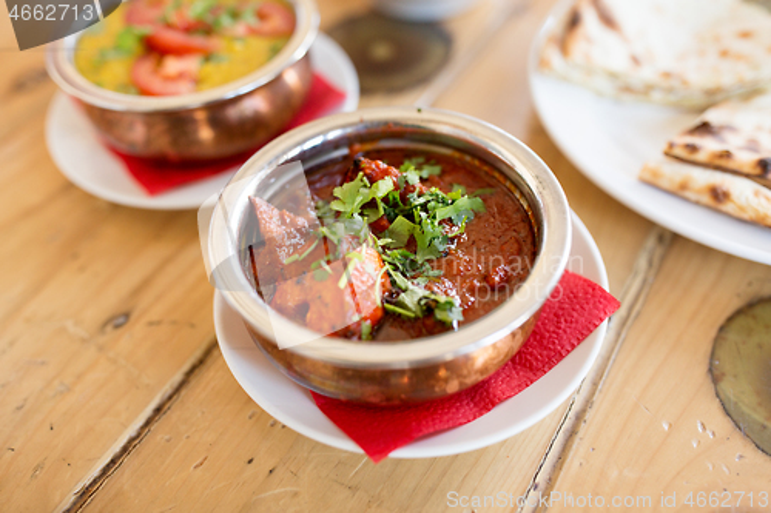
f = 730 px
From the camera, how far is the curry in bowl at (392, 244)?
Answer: 31 cm
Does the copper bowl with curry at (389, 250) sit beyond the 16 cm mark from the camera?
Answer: yes
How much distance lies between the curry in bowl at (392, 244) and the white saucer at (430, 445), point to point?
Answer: 8 cm
